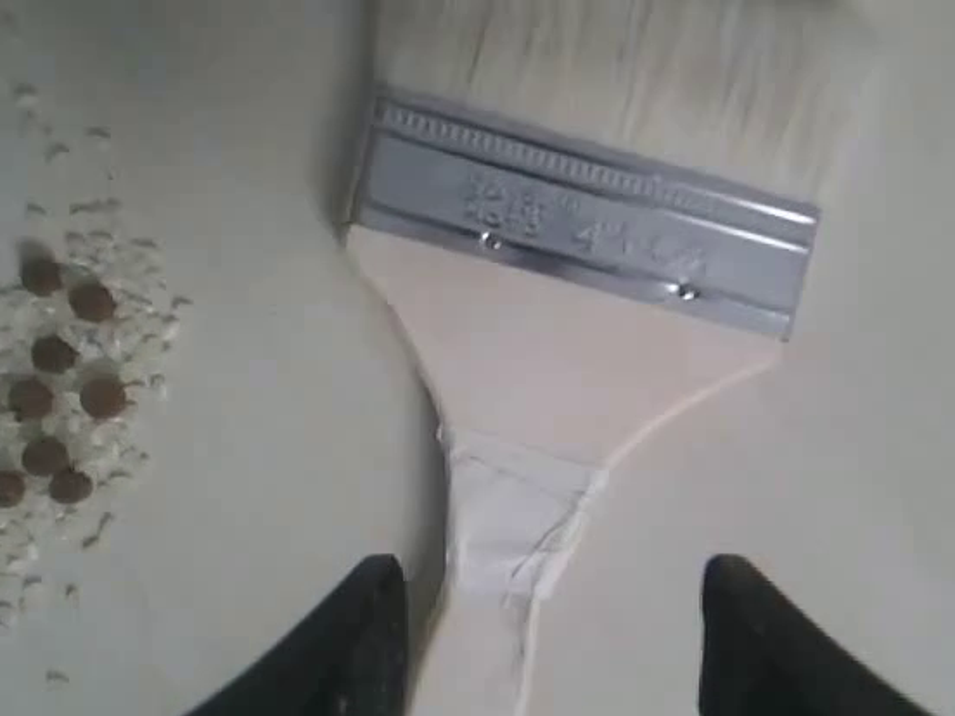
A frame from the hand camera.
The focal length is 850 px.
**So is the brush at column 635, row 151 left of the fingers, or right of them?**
right

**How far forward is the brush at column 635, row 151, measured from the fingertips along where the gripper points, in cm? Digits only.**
8.9

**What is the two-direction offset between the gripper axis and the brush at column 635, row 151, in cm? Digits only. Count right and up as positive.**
1.8, 5.6

